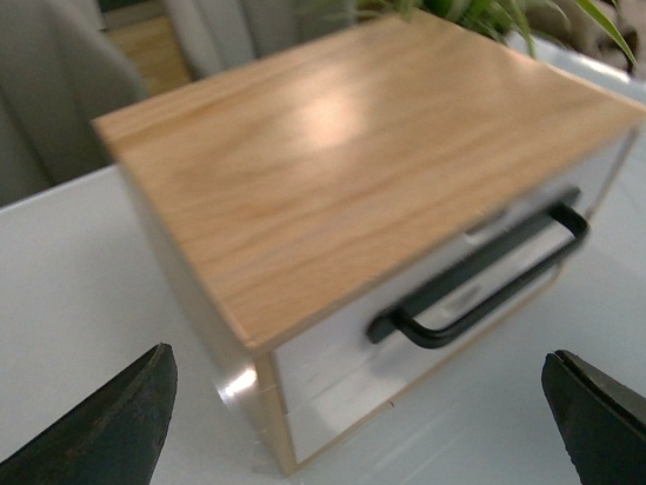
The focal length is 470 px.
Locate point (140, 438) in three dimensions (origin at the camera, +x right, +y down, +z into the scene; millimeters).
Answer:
(-33, 36, 83)

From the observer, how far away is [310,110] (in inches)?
14.64

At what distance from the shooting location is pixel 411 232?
0.897 ft

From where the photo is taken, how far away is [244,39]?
0.981m

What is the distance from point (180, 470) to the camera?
379 millimetres

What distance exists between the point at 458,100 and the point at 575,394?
0.329m

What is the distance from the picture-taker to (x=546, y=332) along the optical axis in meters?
0.474

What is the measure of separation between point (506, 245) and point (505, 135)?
0.080 meters

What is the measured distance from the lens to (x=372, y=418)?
0.408 metres

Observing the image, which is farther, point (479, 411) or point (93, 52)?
point (93, 52)

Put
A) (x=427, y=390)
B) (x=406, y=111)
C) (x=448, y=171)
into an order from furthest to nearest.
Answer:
(x=427, y=390)
(x=406, y=111)
(x=448, y=171)

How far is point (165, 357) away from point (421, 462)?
349 mm

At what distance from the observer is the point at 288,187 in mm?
303

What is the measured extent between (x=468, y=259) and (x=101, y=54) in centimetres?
74.1

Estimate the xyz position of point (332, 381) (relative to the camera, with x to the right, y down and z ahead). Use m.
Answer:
(0.006, 0.089, 0.295)

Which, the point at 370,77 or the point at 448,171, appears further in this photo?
the point at 370,77

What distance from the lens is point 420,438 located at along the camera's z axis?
39.6 centimetres

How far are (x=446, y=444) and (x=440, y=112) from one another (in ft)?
0.897

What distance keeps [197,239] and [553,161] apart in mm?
241

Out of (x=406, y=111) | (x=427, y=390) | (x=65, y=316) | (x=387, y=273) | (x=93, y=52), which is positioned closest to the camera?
(x=387, y=273)

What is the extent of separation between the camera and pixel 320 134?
347 mm

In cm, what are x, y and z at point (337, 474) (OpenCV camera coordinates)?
(1.2, 19.1, 37.5)
